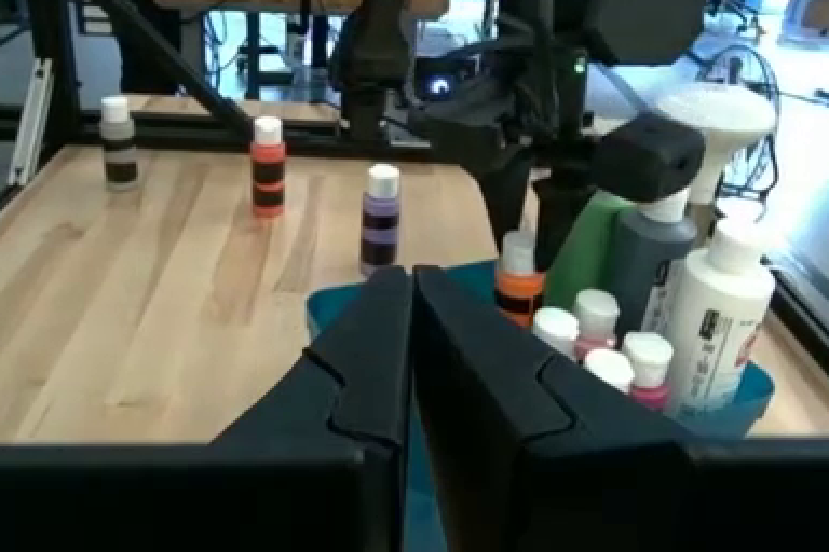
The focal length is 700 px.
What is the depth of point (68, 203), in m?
0.71
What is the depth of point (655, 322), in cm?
45.3
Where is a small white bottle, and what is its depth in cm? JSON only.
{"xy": [555, 324], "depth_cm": 41.1}
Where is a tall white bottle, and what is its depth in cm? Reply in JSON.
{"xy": [728, 283], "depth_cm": 39.3}
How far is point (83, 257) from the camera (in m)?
0.63
